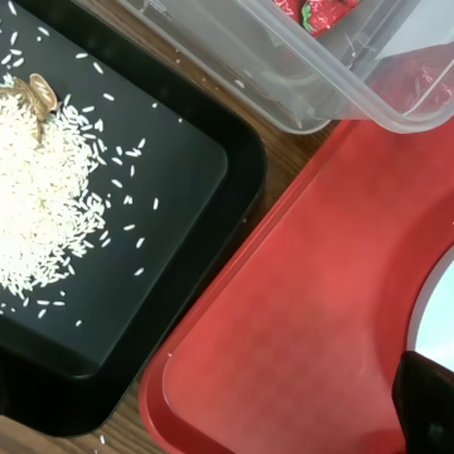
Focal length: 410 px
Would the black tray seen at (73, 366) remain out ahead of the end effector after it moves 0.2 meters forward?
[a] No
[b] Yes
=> [a] No
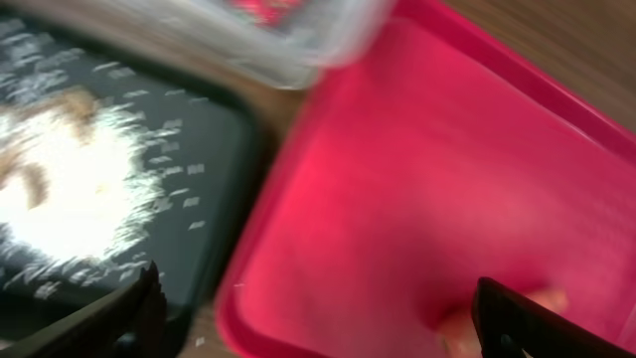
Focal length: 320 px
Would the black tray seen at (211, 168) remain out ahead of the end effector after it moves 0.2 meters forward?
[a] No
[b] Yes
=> [a] No
